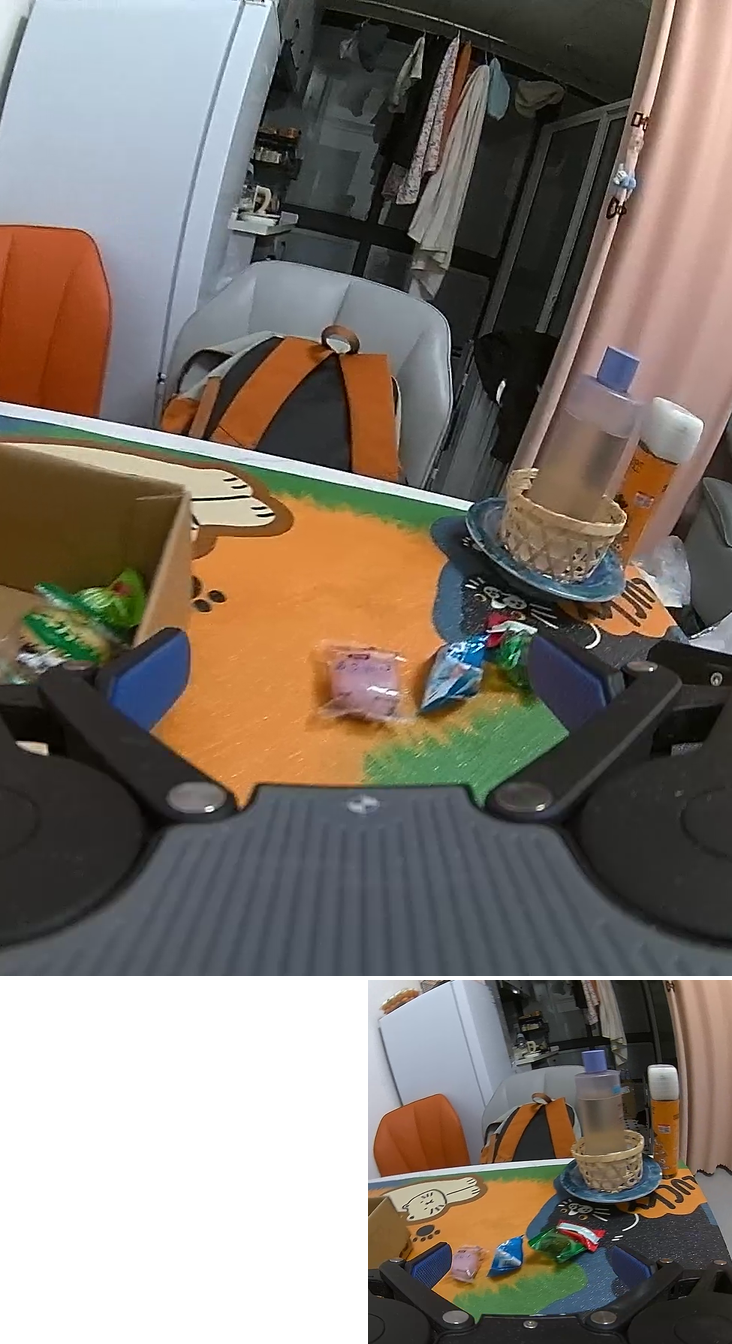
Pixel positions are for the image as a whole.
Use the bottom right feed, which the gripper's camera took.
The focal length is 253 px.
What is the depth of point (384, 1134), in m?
1.085
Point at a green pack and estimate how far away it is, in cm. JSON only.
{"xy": [557, 1246], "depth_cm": 28.2}
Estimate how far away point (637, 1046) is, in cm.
260.1
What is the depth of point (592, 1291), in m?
0.250
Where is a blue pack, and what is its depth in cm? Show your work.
Location: (507, 1257)
Endpoints: (500, 1244), (511, 1271)
Size in the image = sqrt((511 - 500)^2 + (1271 - 1244)^2) = 29 px
Actual size: about 3.4 cm
Distance from the camera = focal length * actual size / size in the image = 253 * 3.4 / 29 = 29.7 cm
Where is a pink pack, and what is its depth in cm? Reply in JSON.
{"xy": [467, 1262], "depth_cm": 29.7}
